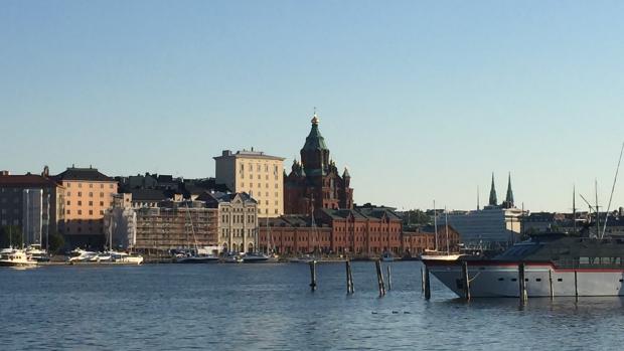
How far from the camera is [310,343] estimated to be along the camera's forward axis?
2566 inches

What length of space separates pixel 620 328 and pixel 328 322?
17.2 m

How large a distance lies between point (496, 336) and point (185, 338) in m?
16.0

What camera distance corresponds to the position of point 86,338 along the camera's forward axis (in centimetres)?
6838

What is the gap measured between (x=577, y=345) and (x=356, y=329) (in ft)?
45.4

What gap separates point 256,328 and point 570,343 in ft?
61.5

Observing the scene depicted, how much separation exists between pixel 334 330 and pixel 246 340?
676cm

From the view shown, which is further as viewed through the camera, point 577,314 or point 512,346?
point 577,314

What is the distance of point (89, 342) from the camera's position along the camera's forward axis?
217ft

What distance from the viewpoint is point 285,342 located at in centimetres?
6569

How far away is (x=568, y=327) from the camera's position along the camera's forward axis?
70.8 meters

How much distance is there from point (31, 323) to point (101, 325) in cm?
482

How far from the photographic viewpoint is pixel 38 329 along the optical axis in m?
73.9

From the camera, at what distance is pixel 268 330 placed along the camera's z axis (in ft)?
238

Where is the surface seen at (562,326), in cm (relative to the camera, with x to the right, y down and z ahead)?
(1361, 821, 7125)

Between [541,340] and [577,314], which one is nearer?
[541,340]

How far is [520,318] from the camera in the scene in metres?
76.1

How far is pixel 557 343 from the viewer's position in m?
63.8

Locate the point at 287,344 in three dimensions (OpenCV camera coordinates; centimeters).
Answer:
(-122, 835, 6469)

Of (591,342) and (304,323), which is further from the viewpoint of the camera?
(304,323)

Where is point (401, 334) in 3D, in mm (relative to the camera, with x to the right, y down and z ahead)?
(4714, 8416, 69312)
